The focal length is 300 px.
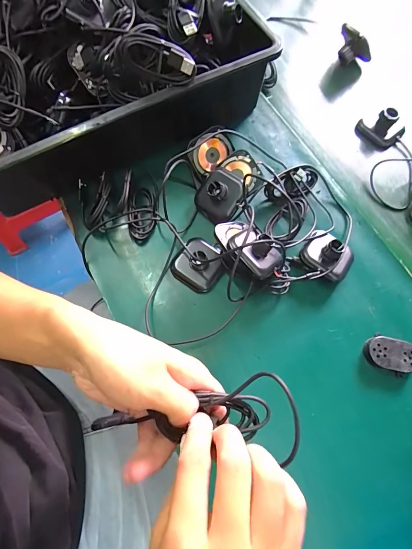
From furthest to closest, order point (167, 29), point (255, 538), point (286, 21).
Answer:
point (286, 21), point (167, 29), point (255, 538)

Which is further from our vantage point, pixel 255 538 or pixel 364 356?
pixel 364 356

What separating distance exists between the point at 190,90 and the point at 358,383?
37.4cm

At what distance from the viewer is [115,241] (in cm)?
40.0

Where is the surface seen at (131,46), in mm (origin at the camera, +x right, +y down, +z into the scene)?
(-77, -235, 316)

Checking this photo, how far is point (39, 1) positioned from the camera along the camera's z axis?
314 millimetres

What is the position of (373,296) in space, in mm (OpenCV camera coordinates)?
(200, 26, 361)

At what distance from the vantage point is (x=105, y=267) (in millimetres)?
380

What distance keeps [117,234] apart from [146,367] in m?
0.240

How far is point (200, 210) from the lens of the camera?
395 millimetres

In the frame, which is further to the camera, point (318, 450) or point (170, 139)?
point (170, 139)

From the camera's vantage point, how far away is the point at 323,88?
0.501 m

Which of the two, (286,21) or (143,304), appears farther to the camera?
(286,21)

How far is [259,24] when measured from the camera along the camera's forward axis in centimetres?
37.6

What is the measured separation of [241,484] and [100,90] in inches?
16.61

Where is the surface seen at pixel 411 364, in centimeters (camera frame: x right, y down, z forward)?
(22.0, 9.6, 32.2)

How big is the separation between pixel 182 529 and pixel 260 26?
494mm

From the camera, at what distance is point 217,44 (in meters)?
0.389

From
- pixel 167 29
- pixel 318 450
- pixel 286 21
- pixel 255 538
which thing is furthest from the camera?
pixel 286 21

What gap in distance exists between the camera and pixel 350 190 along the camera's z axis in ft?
1.367

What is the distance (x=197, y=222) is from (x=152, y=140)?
4.43 inches

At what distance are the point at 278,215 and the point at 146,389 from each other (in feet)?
0.926

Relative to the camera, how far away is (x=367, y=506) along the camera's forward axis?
297 mm
